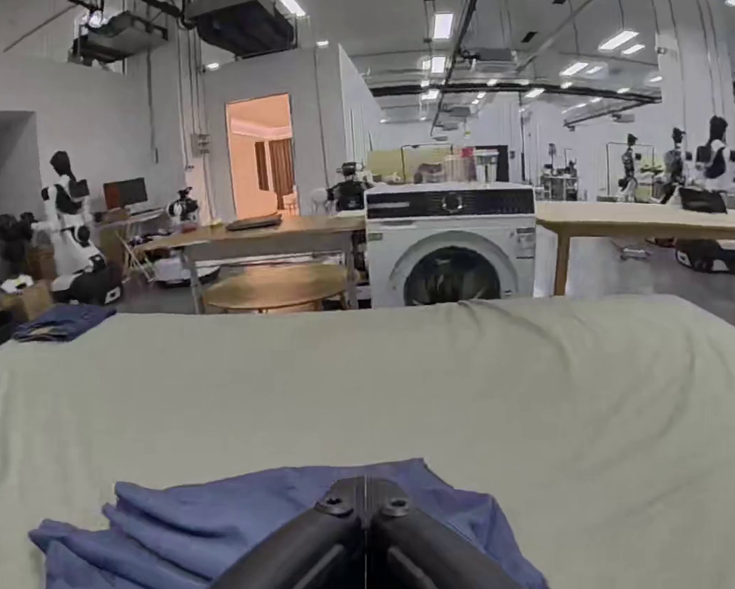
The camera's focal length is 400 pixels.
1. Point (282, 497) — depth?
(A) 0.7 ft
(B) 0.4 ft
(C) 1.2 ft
(C)
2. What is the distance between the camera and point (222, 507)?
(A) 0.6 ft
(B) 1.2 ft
(B)
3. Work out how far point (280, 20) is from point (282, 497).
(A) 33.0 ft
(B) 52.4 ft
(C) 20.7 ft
(C)
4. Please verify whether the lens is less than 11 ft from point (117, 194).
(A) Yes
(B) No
(B)
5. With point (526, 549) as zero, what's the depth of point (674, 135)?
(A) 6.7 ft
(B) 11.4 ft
(B)
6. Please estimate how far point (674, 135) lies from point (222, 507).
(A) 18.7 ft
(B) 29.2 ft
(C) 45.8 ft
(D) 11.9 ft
(A)
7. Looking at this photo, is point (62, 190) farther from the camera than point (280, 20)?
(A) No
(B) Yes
(A)
